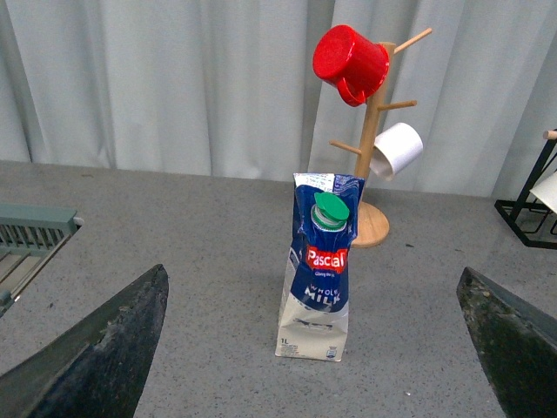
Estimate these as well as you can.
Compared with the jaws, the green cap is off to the right.
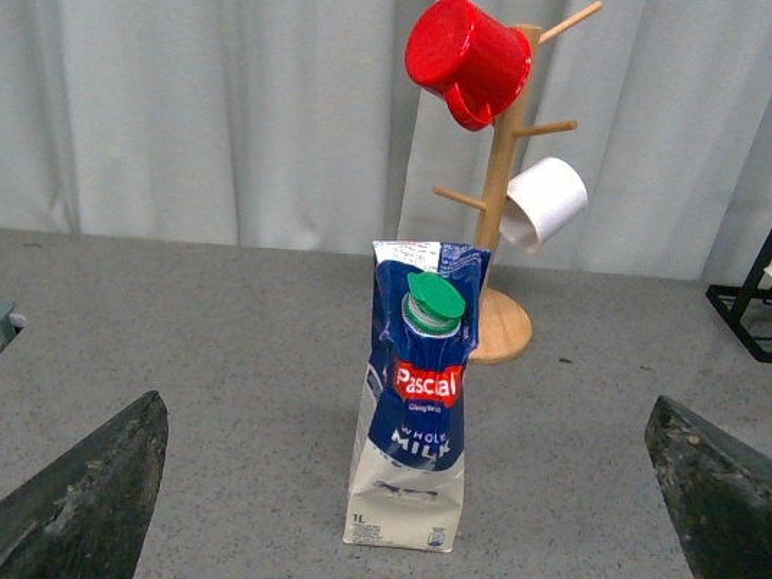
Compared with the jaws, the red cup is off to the right.
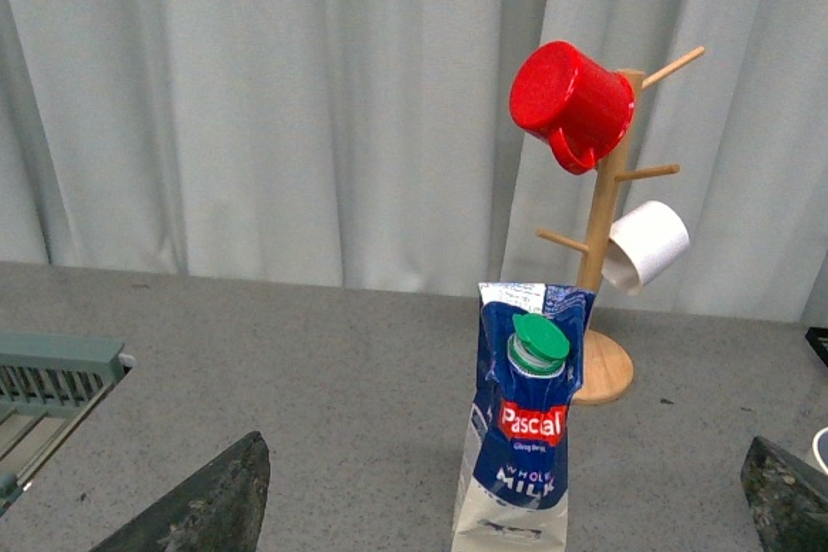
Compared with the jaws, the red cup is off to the right.
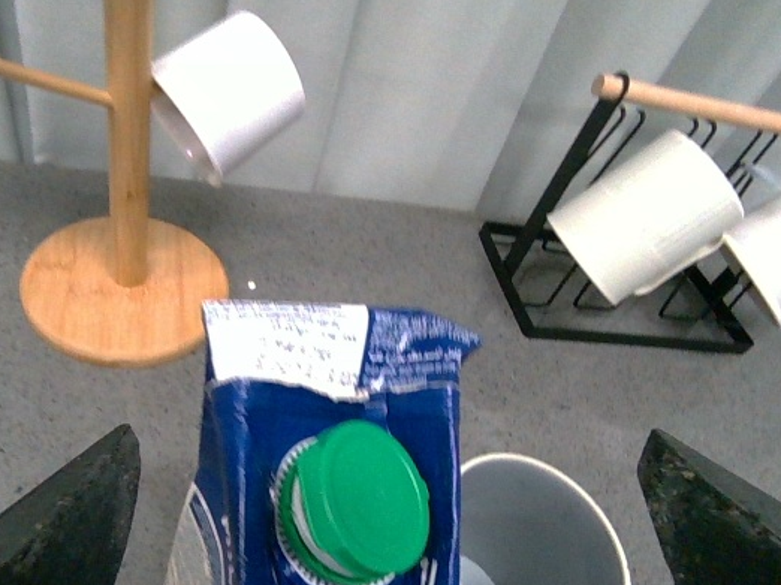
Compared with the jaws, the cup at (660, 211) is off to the right.
